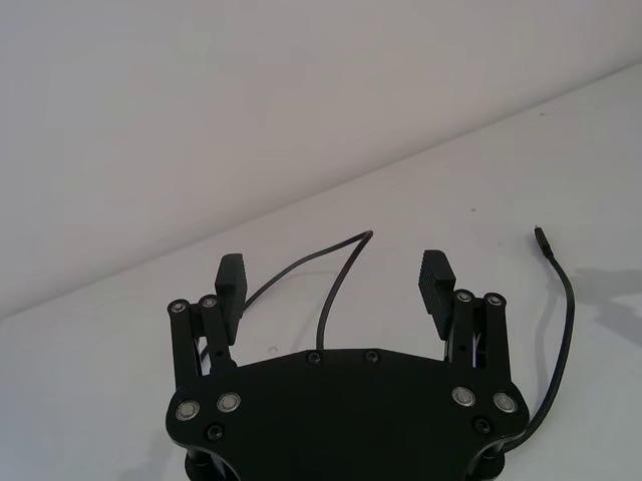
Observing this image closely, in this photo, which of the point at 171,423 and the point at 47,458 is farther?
the point at 47,458

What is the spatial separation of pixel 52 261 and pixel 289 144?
31.3cm

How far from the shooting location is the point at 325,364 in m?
0.108

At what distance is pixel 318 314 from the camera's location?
0.361 metres

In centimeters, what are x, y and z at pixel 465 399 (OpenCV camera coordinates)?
(3.7, 3.9, 9.8)

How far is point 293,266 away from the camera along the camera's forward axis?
420 mm

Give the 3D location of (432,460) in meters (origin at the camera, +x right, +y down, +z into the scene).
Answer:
(0.025, 0.048, 0.085)

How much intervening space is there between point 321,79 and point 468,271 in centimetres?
27.6

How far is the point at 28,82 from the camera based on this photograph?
36.1cm

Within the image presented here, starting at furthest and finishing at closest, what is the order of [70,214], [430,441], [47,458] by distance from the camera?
[70,214]
[47,458]
[430,441]

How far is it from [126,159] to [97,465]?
0.296m

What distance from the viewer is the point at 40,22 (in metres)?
0.342

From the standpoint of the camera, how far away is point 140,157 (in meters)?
0.435

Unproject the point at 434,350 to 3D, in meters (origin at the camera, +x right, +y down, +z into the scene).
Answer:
(0.089, 0.084, 0.305)

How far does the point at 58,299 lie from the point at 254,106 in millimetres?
334

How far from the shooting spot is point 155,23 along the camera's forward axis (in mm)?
374

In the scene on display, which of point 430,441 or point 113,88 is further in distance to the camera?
point 113,88

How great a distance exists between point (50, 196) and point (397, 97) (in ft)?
1.403

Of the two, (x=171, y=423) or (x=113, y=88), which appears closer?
(x=171, y=423)

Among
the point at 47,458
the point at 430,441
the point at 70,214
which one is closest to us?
the point at 430,441

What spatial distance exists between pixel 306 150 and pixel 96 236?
274mm

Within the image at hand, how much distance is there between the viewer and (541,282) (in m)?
0.338

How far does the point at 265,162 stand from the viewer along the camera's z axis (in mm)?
492
